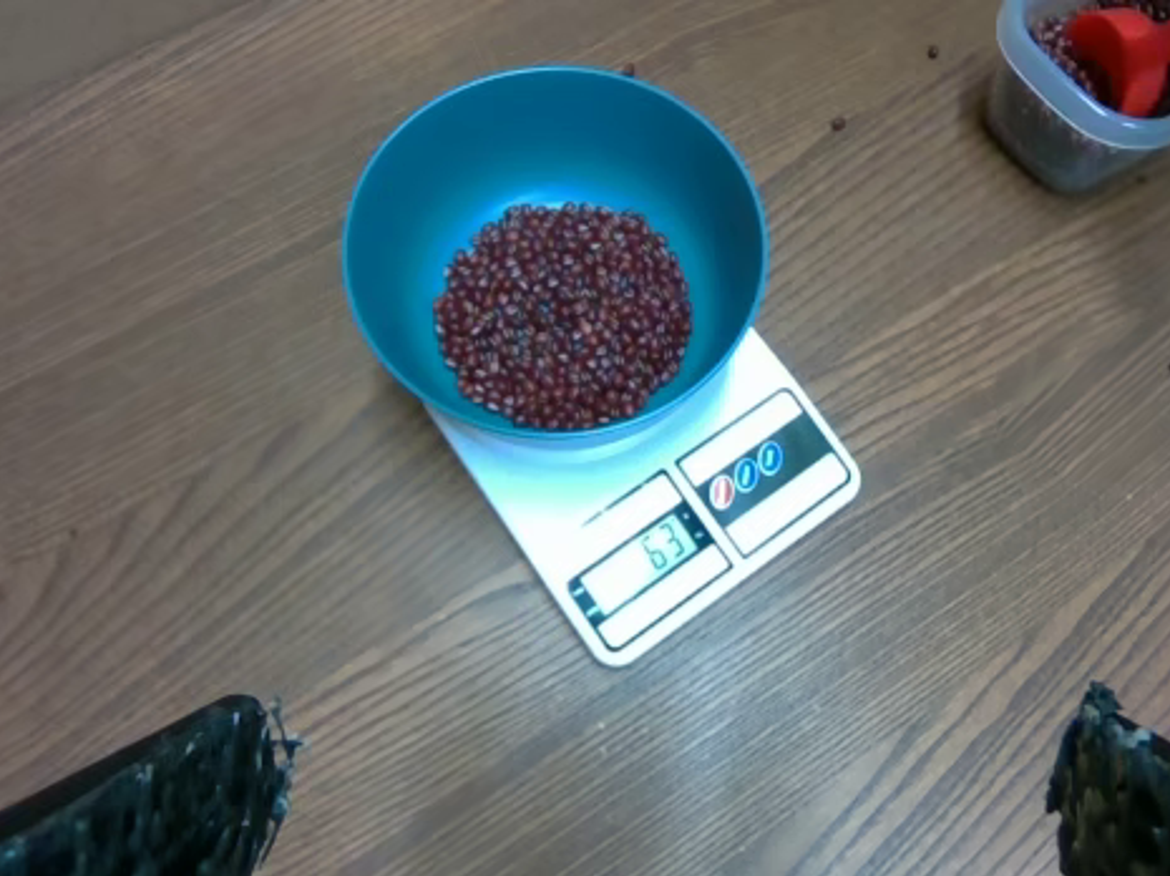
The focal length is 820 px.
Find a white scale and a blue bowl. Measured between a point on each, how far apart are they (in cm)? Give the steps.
White scale: pixel (655, 514), depth ≈ 37.6 cm
Blue bowl: pixel (554, 134), depth ≈ 37.2 cm
Offset in the image plane ≈ 17.9 cm
Depth offset = 37.6 - 37.2 = 0.4 cm
Total distance = √(offset in the image plane² + depth offset²) = √(17.9² + 0.4²) = 17.9 cm
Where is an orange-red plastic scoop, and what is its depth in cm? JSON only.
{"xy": [1123, 46], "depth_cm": 40.5}
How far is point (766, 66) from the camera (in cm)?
48.5
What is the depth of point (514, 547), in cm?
38.6
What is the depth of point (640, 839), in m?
0.351
